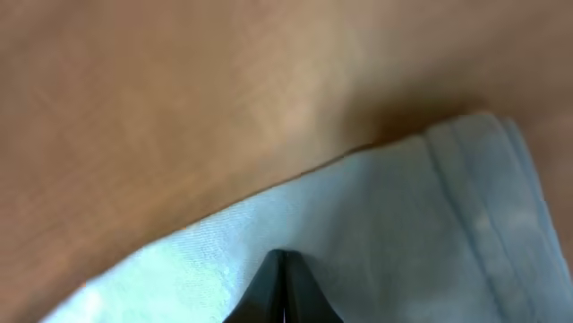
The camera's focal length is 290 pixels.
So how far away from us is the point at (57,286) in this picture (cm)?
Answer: Somewhere near 12.4 centimeters.
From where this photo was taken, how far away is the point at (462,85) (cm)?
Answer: It's roughly 7.4 centimeters from the lens.
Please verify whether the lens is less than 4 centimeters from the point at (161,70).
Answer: no
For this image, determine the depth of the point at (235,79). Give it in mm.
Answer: Estimated at 91 millimeters.
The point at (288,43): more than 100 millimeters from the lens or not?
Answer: no
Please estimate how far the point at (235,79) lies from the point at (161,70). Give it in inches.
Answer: I'd say 1.1 inches.
